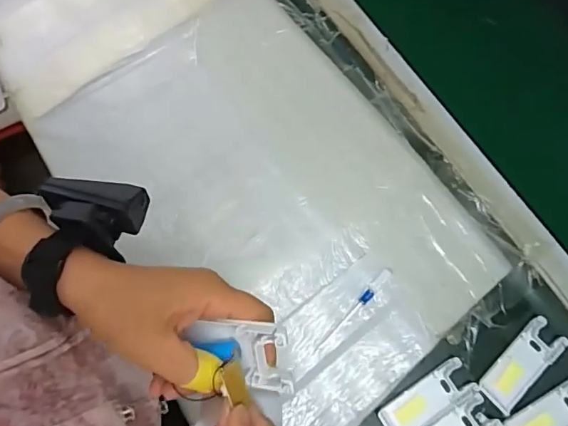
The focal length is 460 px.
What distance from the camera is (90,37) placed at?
581 mm

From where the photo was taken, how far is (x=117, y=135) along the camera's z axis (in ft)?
1.85

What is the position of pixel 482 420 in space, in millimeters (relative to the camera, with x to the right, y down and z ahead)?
(205, 213, 514)

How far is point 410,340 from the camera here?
520 millimetres

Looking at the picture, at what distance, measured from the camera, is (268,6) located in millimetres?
593

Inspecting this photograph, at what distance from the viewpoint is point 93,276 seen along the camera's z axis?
0.29 meters

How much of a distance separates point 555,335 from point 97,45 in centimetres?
64.3

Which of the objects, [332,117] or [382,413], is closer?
[382,413]

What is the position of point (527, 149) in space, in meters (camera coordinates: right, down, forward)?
(0.415, -0.112, 0.799)

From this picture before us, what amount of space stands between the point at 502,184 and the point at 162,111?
424mm

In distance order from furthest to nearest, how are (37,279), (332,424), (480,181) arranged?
(480,181)
(332,424)
(37,279)

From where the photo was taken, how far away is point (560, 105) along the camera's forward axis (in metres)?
0.73

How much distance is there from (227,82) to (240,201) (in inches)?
6.14

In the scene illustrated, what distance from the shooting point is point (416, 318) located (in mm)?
526

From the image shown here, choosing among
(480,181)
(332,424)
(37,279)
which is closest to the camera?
(37,279)

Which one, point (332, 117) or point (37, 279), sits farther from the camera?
point (332, 117)

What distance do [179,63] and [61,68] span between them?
0.505 ft

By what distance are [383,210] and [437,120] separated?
0.13 m

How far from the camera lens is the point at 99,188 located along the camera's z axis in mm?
323

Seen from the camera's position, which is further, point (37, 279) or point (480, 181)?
point (480, 181)

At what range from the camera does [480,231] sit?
54.6 centimetres

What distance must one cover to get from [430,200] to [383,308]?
0.446 feet

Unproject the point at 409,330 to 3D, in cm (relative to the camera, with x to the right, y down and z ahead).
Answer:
(13.5, 12.5, 52.2)
